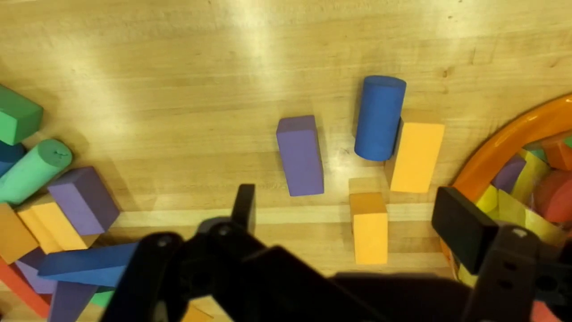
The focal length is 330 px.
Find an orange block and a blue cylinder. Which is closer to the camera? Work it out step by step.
Orange block: at (410, 167), depth ~ 32.1 cm
Blue cylinder: at (384, 87), depth ~ 28.7 cm
Comparison: 28.7 < 32.1
Answer: blue cylinder
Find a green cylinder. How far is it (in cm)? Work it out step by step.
Location: (46, 160)
Endpoints: (21, 159), (42, 185)
Size in pixels = sqrt((42 - 21)**2 + (185 - 159)**2) = 33 px
True size ~ 3.6 cm
Depth = focal length * true size / size in pixels = 330 * 3.6 / 33 = 36.0 cm
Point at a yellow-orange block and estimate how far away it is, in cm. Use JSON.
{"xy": [50, 216], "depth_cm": 40.0}
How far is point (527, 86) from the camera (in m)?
0.311
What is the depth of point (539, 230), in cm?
28.4
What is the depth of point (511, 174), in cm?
30.9
